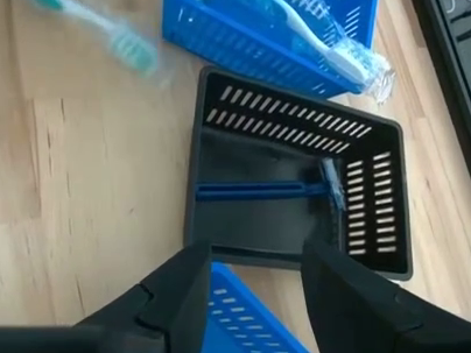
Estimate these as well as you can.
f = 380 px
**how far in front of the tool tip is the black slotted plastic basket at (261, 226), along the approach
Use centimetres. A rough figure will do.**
14

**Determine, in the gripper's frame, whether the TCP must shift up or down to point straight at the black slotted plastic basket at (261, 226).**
down

